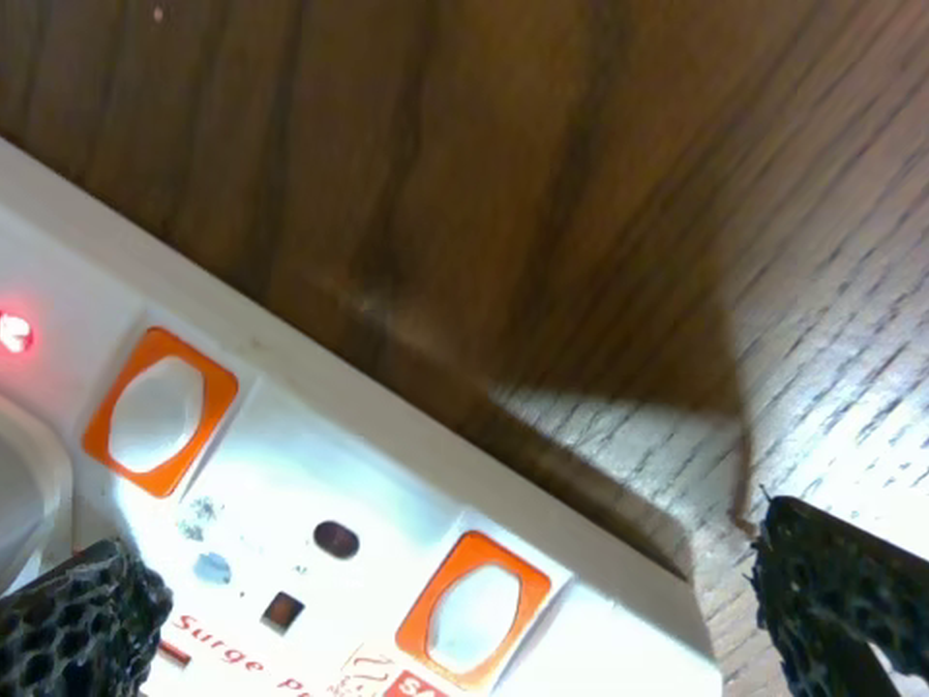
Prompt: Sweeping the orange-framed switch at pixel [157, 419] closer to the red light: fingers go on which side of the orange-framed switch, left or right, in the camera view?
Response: right

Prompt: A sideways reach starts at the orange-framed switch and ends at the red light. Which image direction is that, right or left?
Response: left

